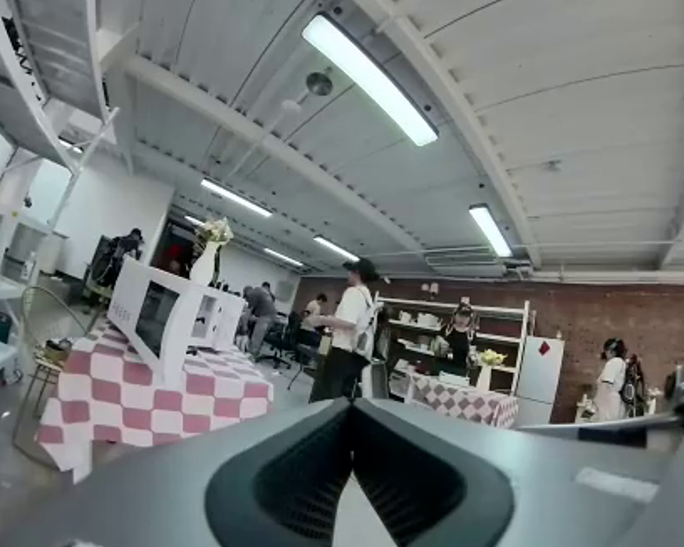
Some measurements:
camera to the microwave seen at (158, 321) distance pls
Tell me briefly.
The microwave seen at (158, 321) sits about 0.57m away.
camera to the surface at (294, 247) distance pls
Tell me briefly.
The surface at (294, 247) sits about 5.23m away.
camera to the surface at (396, 59) distance pls
Tell me briefly.
The surface at (396, 59) sits about 1.54m away.
camera to the surface at (549, 331) distance pls
Tell me briefly.
The surface at (549, 331) sits about 3.23m away.
camera to the surface at (217, 145) distance pls
Tell me briefly.
The surface at (217, 145) sits about 3.20m away.
camera to the surface at (188, 103) distance pls
Tell me briefly.
The surface at (188, 103) sits about 2.19m away.
Estimate depth: the surface at (542, 391). Tell me briefly.
Somewhere near 2.61m.
